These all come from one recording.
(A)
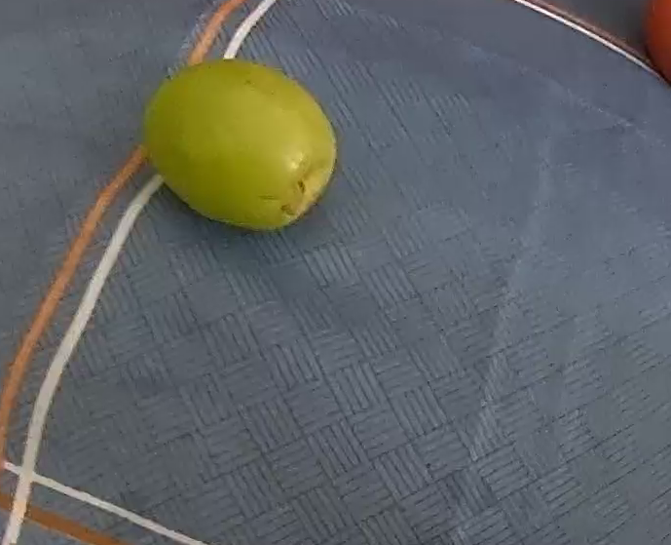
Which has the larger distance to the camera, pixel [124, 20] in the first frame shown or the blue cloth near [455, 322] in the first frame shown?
pixel [124, 20] in the first frame shown
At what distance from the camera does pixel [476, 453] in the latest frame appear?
5.2 inches
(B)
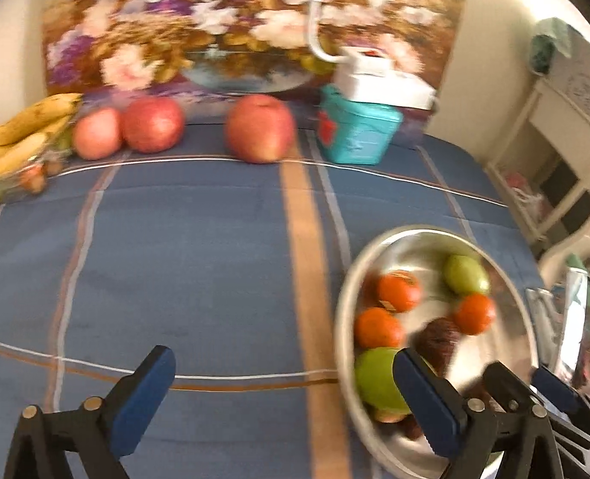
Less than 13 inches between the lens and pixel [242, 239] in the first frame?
yep
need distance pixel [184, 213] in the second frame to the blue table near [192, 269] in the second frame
2.2 inches
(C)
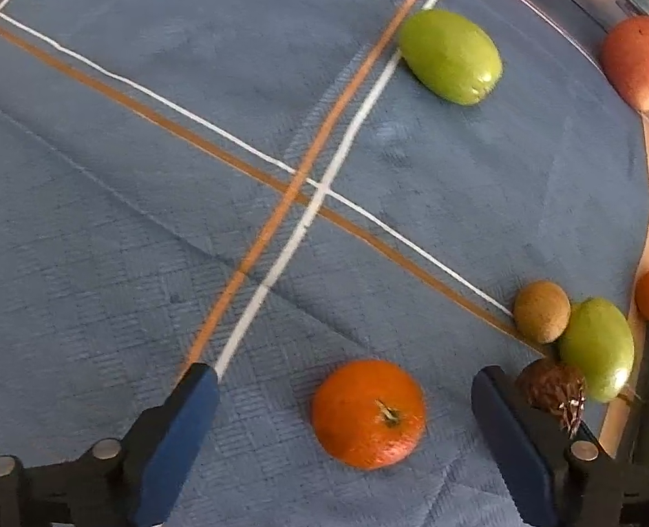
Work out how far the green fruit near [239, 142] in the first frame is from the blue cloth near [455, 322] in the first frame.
2.7 inches
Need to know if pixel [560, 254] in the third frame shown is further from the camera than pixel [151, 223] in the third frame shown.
yep
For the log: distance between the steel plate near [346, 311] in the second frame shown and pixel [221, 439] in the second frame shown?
4.5 inches
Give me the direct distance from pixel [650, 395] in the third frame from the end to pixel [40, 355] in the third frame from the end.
6.2 inches
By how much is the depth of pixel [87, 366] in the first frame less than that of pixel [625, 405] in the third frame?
1.5 inches
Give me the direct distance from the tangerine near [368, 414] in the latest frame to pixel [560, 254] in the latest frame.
5.1 inches
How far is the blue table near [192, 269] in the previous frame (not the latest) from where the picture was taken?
7.4 inches
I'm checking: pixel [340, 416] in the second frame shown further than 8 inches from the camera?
nope
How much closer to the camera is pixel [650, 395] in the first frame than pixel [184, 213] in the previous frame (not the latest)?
2.8 inches
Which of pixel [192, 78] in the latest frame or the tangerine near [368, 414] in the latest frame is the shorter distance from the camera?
the tangerine near [368, 414] in the latest frame
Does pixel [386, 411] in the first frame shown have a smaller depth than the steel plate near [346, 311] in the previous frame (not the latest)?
yep
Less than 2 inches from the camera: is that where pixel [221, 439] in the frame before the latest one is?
nope
